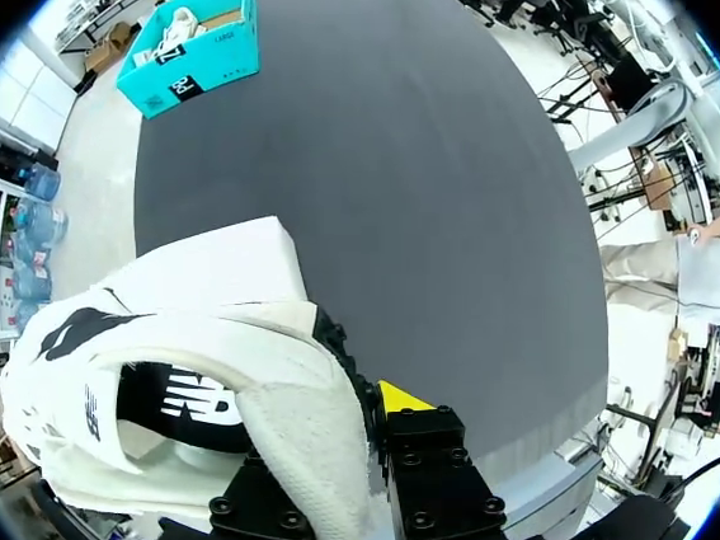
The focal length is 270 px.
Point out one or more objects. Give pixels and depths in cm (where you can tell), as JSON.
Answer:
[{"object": "shoe", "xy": [183, 390]}, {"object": "shoebox", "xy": [240, 257], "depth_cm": 25.7}]

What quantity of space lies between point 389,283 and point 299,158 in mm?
257

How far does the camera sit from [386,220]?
420mm

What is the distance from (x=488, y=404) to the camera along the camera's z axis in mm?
408

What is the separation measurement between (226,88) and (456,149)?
489 millimetres

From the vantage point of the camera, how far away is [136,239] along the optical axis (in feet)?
1.240

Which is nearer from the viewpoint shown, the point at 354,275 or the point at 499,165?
the point at 354,275

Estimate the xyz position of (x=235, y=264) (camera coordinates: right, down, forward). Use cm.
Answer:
(-12.8, -0.6, 25.5)

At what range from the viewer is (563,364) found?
1.415ft

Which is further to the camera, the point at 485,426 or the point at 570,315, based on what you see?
the point at 570,315

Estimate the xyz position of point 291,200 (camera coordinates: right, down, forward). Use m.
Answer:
(-0.109, -0.112, 0.410)

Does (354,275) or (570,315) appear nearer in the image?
(354,275)

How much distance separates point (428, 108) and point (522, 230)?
0.299m

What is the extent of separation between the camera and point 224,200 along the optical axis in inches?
15.74

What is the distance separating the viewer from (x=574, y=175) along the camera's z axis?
47.7 centimetres

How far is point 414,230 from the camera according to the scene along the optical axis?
1.387 ft

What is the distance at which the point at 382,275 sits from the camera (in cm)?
41.1

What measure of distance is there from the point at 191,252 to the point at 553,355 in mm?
641
